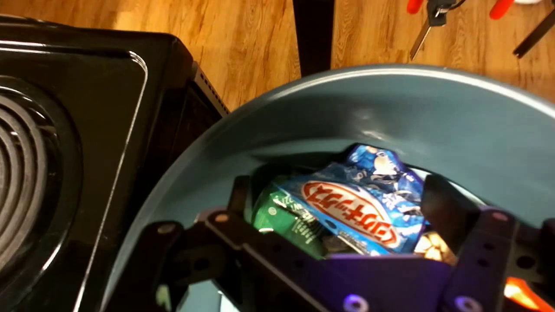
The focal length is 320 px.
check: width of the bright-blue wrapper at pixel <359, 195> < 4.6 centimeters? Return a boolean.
false
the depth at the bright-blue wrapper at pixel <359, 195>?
approximately 8.2 inches
